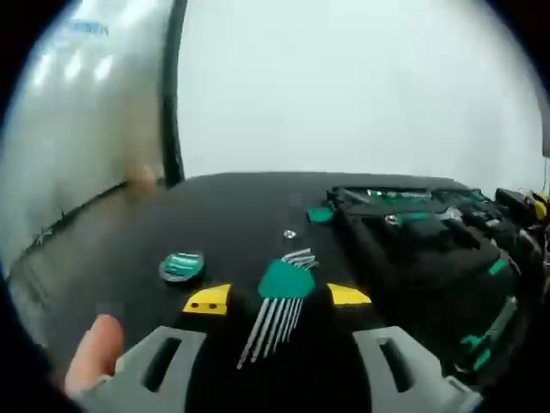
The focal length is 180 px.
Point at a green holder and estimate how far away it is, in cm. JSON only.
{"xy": [284, 288], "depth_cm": 16.0}
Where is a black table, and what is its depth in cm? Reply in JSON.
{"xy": [223, 215], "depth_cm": 30.4}
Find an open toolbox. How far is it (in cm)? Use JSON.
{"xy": [421, 232], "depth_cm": 18.1}
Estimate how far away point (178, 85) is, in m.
0.498
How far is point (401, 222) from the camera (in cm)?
20.7
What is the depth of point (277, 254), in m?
0.207
